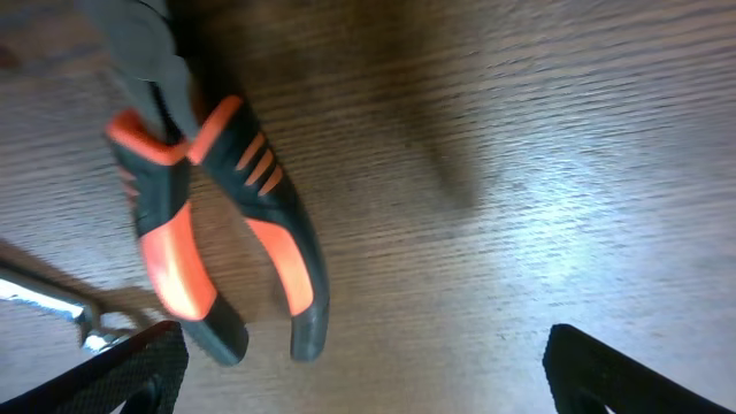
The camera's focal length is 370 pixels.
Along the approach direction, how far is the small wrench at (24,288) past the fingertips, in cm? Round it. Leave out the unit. 4
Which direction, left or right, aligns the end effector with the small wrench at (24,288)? left
